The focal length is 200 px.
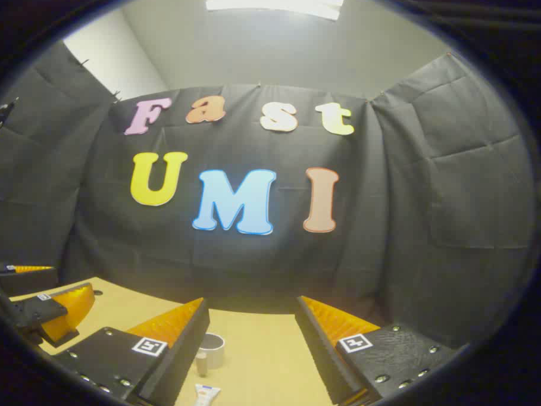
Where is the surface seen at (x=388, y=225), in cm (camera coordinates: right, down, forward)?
(57.4, 11.5, 79.0)

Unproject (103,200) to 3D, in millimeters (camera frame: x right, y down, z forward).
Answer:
(-942, -30, 780)

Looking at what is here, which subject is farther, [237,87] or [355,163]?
[237,87]

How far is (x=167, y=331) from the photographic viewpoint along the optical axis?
7.4cm

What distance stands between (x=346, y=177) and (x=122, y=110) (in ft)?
5.628

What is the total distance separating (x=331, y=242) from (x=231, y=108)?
1.035 m

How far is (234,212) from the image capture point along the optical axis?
83.3cm

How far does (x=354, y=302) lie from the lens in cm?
71.2

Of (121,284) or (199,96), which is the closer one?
(121,284)

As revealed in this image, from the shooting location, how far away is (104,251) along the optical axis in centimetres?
70.3

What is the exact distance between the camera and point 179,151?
928 mm

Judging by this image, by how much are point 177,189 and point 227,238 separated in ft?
1.222

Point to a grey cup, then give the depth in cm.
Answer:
(212,350), 28.5 cm

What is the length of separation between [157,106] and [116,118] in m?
0.375

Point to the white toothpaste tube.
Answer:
[203,402]

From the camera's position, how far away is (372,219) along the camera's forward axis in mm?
812

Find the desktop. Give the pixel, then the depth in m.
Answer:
[263, 355], 0.347 m

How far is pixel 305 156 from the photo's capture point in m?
0.941

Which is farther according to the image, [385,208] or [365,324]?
[385,208]

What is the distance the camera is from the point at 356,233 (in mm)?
803
